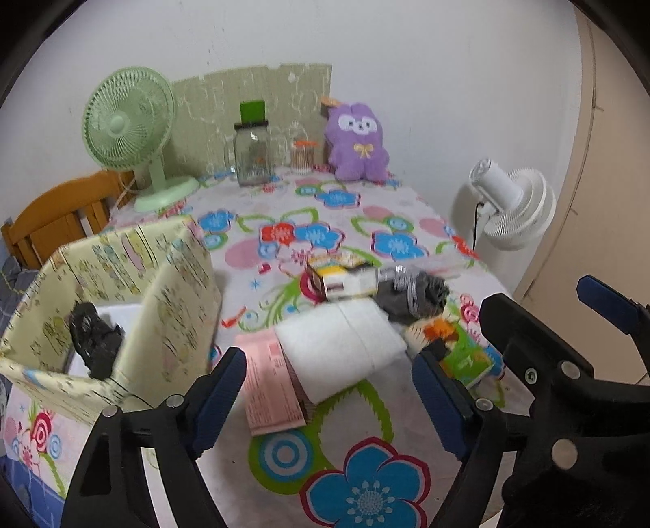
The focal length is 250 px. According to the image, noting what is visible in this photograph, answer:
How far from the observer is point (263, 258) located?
0.983 ft

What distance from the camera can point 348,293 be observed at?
8.24 inches

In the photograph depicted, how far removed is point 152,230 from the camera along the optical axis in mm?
172

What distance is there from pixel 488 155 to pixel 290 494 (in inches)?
37.84

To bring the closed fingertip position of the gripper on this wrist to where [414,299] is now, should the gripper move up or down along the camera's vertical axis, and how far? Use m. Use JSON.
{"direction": "up", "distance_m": 0.023}

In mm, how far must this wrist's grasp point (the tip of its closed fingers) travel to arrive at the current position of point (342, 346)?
57

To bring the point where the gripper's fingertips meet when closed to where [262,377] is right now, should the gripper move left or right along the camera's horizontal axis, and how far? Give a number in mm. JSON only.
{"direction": "left", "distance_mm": 49}

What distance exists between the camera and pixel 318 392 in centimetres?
16.6

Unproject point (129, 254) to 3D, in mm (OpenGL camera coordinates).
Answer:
(-184, 27, -178)

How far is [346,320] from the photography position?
0.658 feet

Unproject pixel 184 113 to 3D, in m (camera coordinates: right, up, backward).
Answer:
(-0.363, 0.432, -0.446)

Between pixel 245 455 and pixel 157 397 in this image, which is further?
pixel 245 455

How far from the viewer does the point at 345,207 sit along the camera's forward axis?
0.41m

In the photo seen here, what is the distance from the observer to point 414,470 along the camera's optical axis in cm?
13.0

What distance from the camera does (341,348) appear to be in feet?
0.60

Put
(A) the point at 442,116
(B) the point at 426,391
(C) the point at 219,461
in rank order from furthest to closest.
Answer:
(A) the point at 442,116 > (C) the point at 219,461 > (B) the point at 426,391

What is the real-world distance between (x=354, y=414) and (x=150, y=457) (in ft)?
0.54

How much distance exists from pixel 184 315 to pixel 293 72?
1.986 feet

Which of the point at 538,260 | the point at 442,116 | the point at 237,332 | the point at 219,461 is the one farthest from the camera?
the point at 538,260

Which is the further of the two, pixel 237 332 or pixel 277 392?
pixel 237 332

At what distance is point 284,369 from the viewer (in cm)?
18.2

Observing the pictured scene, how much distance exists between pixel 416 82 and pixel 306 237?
0.56 m

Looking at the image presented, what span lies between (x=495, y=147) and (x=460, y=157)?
0.553 ft

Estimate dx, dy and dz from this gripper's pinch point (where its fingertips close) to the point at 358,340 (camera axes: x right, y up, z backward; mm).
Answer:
(24, -10, -59)

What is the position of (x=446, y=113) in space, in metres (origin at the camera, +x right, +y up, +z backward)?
(0.346, 0.495, -0.543)

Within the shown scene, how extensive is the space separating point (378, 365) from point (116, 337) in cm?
22.2

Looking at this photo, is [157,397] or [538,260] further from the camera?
[538,260]
